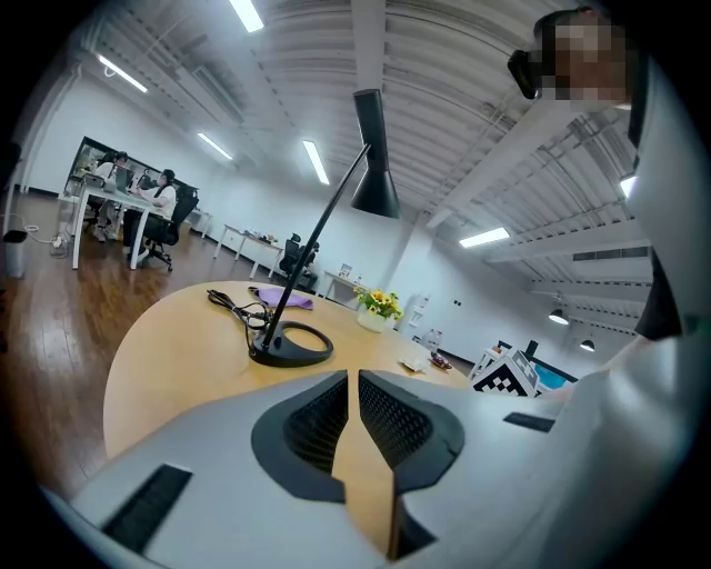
Is the surface at (x=497, y=295) further away from the camera than the surface at (x=296, y=345)? Reply YES or NO. -> YES
What's the camera's distance to the surface at (x=238, y=189) (feet)? -> roughly 13.0 ft
distance from camera to the surface at (x=447, y=151) (feet)? -> roughly 5.6 ft
Less than 0.63 ft from the camera: is that where the surface at (x=270, y=305) is? Reply YES or NO. -> NO
What depth does the camera see the surface at (x=468, y=232) at (feet)? -> roughly 11.4 ft
Tell me how far it is between the surface at (x=464, y=183) and the surface at (x=497, y=295). Give it in feet. -> roughly 10.9 ft
Calculate the distance from the surface at (x=270, y=305) to the surface at (x=468, y=232). Give it in feet. -> roughly 14.4 ft
How distant is the surface at (x=238, y=189) from the surface at (x=296, y=345) (feet)? -> roughly 18.6 ft
